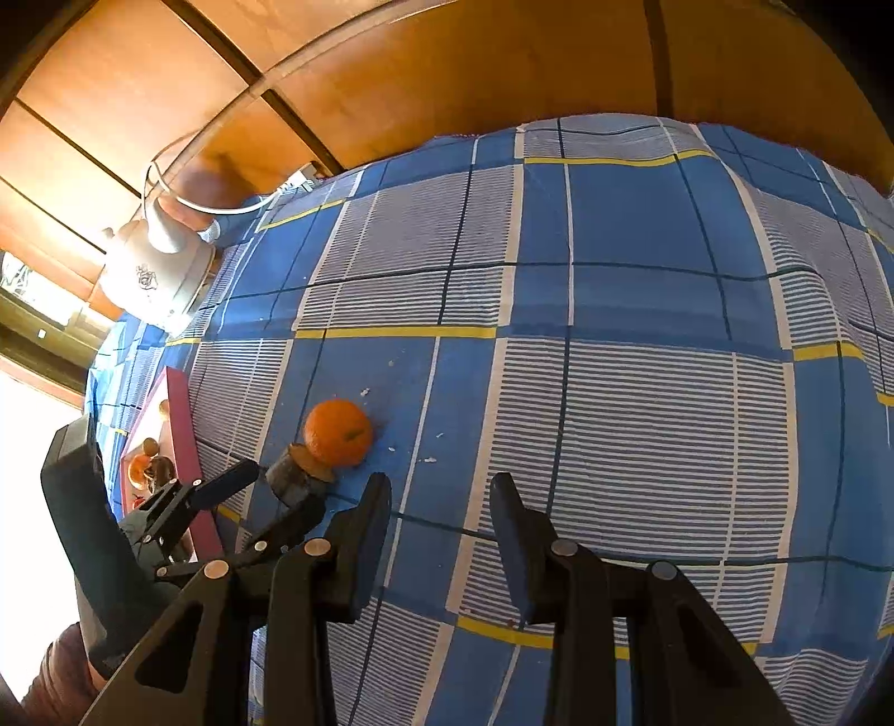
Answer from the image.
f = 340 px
Find the depth of the orange located at (336,427).

177mm.

need width of the orange located at (336,427)

39mm.

